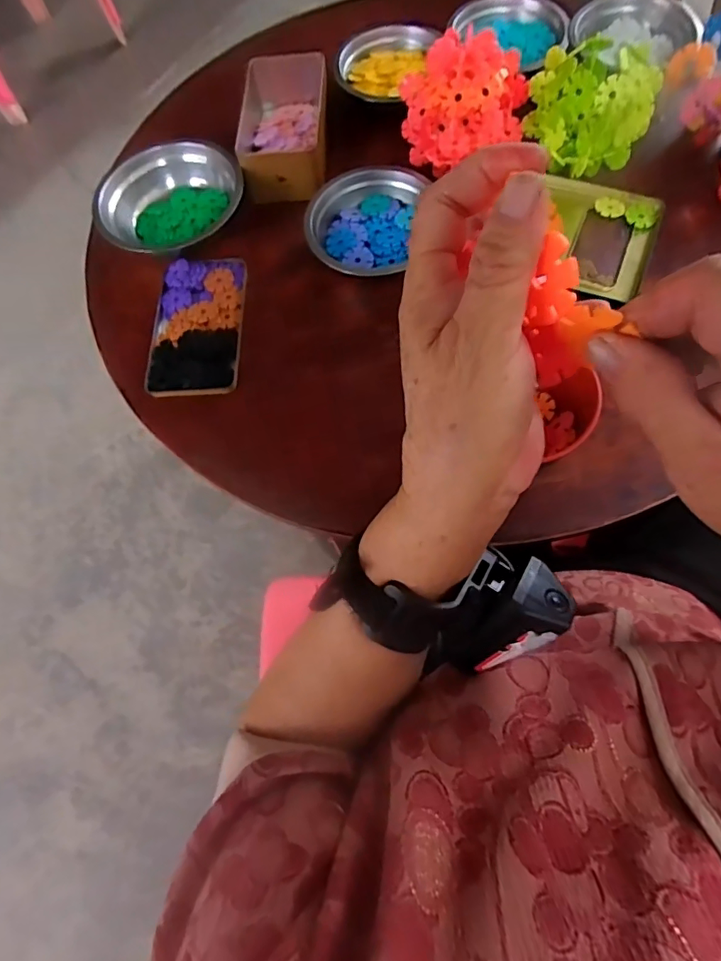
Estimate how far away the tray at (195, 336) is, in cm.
52.8
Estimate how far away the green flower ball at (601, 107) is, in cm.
52.6
